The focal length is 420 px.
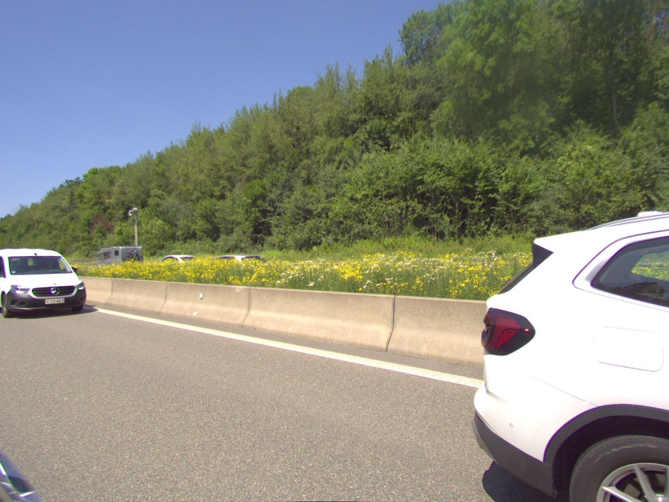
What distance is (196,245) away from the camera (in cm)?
6238

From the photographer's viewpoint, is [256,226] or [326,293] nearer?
[326,293]

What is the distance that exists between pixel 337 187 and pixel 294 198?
4.73m

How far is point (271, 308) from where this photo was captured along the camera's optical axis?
26.6 ft

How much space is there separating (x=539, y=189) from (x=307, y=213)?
2269 centimetres

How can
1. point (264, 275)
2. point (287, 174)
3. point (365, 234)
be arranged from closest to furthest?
point (264, 275) < point (365, 234) < point (287, 174)

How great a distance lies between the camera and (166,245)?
65518mm

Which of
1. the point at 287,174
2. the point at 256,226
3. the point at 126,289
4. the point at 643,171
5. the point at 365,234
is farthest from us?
the point at 287,174

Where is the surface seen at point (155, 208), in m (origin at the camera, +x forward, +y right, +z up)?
(73.43, -31.82, 7.31)

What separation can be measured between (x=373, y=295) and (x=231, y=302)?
12.0 ft

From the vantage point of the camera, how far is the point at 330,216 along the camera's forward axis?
127ft

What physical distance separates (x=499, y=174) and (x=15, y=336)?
106 feet

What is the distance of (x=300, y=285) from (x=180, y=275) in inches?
183

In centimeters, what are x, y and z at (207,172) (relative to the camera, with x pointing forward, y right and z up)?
(6311, -1935, 1160)

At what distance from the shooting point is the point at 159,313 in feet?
35.1

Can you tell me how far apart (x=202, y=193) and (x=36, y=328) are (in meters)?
57.9

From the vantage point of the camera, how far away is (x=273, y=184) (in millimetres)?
52383

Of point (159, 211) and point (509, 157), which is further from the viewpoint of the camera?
point (159, 211)

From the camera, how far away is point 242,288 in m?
8.79

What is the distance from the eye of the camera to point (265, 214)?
5122 centimetres

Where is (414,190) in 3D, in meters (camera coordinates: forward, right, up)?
(37.22, 7.09, 5.27)

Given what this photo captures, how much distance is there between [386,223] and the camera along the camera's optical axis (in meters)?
39.7

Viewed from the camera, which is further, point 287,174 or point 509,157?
point 287,174
